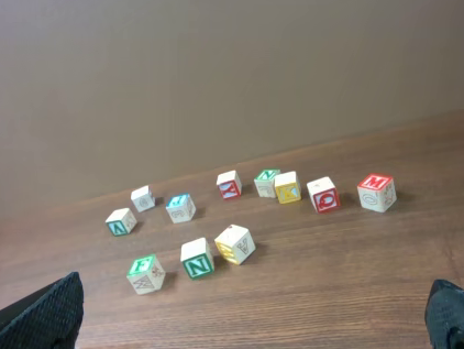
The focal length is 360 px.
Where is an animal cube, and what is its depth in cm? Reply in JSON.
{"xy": [234, 242], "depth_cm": 39.8}
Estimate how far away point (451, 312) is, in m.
0.08
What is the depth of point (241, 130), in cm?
63.7
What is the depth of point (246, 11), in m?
0.54
